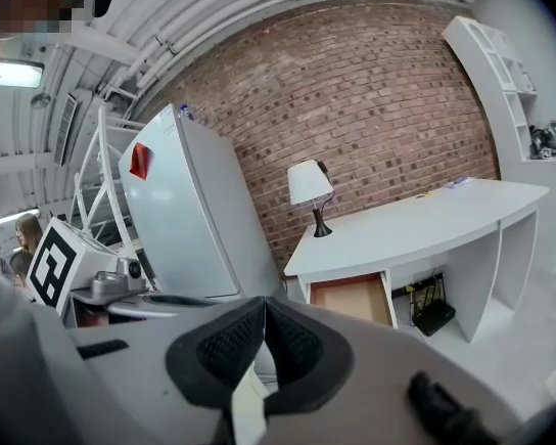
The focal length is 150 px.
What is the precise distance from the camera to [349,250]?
533 mm

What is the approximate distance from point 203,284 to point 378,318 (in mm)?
720

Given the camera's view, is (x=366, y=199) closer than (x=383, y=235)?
No

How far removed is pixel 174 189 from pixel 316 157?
855 millimetres

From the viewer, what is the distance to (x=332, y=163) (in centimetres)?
95.4

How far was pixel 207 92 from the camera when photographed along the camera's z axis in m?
0.991

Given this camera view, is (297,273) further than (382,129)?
No

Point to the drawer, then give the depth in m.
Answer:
(351, 298), 0.581 m

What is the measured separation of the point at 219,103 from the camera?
1001 mm

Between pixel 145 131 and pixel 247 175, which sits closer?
pixel 145 131

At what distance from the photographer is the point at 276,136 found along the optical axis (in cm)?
98.8

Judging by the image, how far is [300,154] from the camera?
98.4 centimetres

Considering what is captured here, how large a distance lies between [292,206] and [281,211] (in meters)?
0.089

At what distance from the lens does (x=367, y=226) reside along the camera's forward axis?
670 millimetres

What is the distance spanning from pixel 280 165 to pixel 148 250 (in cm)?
96.8

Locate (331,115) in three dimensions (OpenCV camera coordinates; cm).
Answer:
(36.6, -70.7, 87.8)

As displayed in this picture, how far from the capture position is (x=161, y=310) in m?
0.085

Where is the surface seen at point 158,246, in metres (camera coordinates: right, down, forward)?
(-0.581, 0.118, 0.627)
